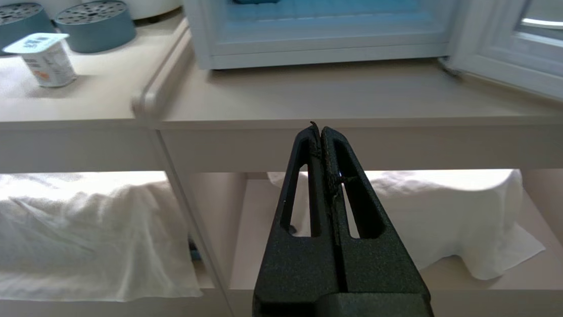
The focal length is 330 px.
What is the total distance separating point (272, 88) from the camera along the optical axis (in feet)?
1.511

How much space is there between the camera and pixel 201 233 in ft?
2.028

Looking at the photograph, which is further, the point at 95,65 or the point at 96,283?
the point at 96,283

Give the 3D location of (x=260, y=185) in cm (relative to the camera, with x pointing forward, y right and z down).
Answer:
(98.5, -6.1, 8.0)

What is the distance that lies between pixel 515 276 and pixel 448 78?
1.923 ft

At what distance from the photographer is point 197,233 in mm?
613

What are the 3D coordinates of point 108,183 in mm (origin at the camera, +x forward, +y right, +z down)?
(758, -389, 57)

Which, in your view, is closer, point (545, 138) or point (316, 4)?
point (545, 138)

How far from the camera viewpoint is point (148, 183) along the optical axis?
0.722m

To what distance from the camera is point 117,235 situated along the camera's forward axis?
76.2 centimetres

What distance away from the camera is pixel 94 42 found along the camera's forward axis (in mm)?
571

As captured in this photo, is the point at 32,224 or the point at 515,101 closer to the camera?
the point at 515,101

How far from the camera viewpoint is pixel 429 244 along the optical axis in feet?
2.446

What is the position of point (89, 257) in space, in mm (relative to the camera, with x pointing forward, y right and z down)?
(797, -453, 233)

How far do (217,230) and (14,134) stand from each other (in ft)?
1.204

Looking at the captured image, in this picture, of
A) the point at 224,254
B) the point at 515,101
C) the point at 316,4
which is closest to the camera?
the point at 515,101

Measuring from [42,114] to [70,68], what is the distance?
0.305 feet

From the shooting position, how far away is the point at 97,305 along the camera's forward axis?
841 millimetres

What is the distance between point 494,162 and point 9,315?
1.206 m

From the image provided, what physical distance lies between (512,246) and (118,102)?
0.913m

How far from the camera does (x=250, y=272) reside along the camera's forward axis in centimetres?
80.0

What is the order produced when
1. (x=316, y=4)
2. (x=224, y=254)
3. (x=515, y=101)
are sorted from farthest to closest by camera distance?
(x=224, y=254), (x=316, y=4), (x=515, y=101)

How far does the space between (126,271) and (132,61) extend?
494 mm
